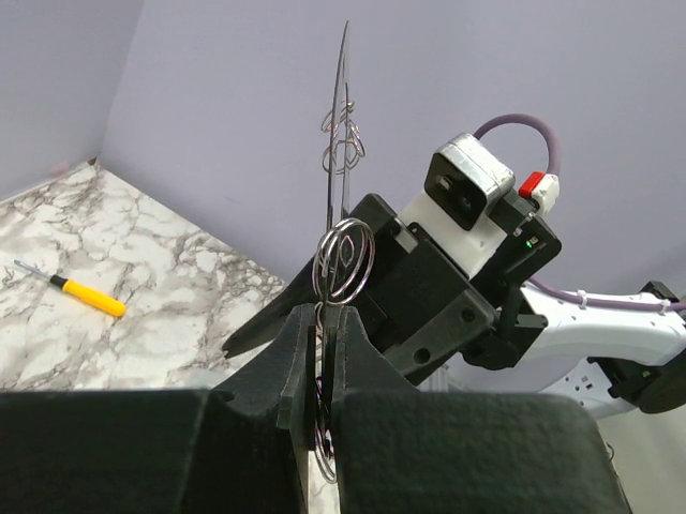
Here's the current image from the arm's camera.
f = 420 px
Which of pixel (664, 171) and pixel (13, 253) is at the greater distance from the camera? Reply in plain English.
Pixel (664, 171), I'd say.
Tell me how far it is between pixel (13, 253) and pixel (401, 203). Reply in plain English.
The distance is about 58.7 cm.
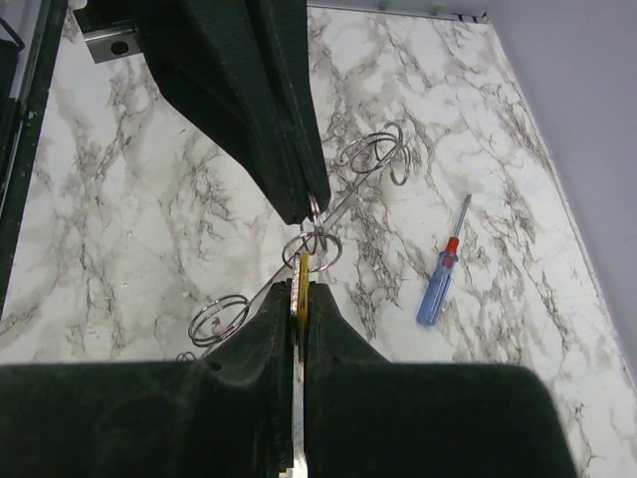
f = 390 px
Which of pixel (506, 190) and pixel (393, 269) is at the greater distance from the camera? Reply in plain English.
Pixel (506, 190), I'd say.
Tell me how far it is between pixel (587, 313) and pixel (185, 180). Reply in plain English.
The distance is about 54.3 cm.
